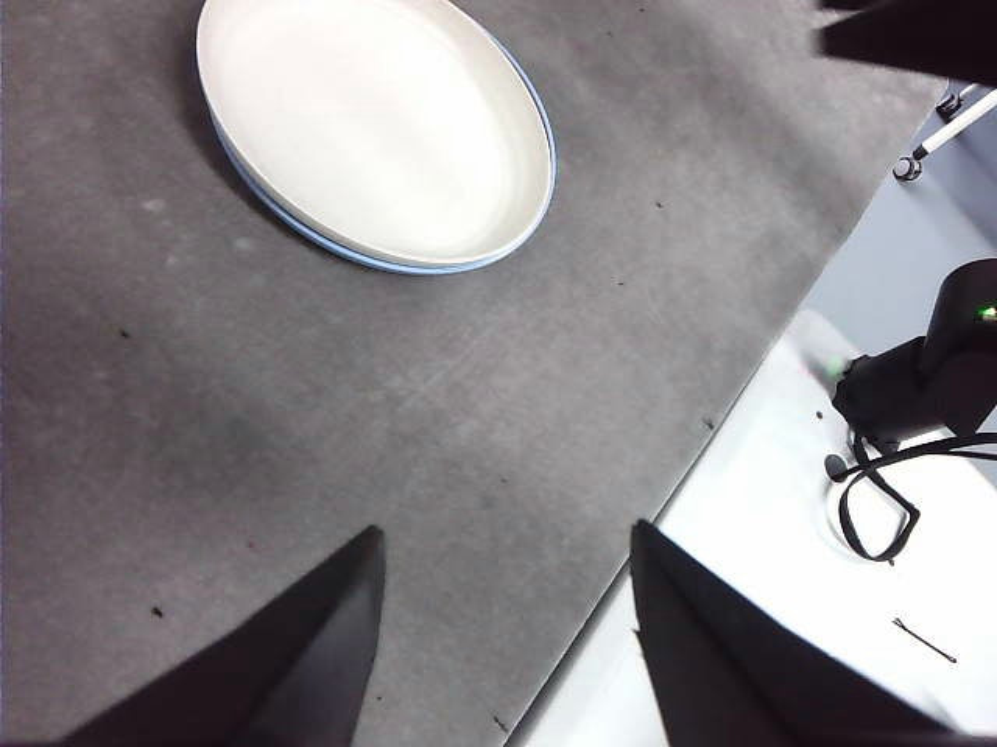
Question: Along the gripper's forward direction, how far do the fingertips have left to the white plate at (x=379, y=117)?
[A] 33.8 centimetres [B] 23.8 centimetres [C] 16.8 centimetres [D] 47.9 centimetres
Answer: A

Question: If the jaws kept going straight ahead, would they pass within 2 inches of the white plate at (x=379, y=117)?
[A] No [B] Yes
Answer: A

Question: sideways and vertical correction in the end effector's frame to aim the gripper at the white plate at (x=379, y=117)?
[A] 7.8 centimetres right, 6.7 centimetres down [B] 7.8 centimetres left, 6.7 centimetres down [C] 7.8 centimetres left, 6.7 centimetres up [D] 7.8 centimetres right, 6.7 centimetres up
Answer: C

